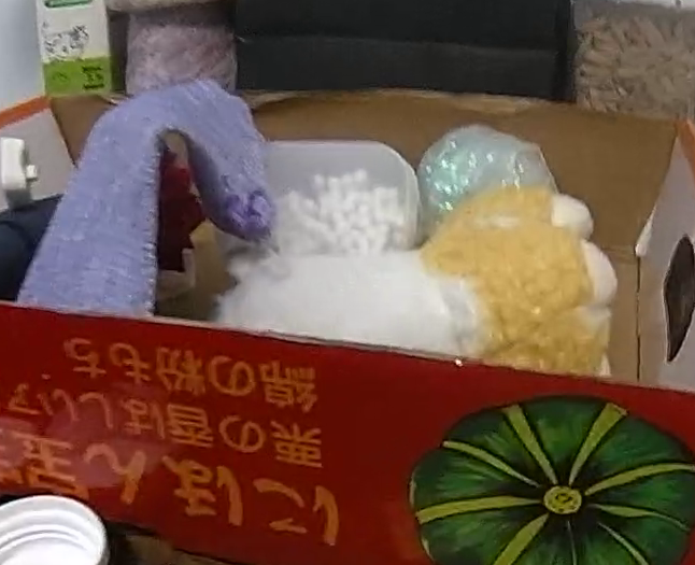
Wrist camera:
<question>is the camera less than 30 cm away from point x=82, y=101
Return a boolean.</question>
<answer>false</answer>
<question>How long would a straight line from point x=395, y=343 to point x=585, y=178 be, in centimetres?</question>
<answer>around 16.8 cm</answer>
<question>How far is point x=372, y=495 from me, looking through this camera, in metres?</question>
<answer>around 0.161 m</answer>
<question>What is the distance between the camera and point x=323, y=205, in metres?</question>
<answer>around 0.257 m</answer>
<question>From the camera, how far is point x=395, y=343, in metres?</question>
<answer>around 0.209 m</answer>
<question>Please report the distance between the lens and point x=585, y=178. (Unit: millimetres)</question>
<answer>around 337 mm</answer>
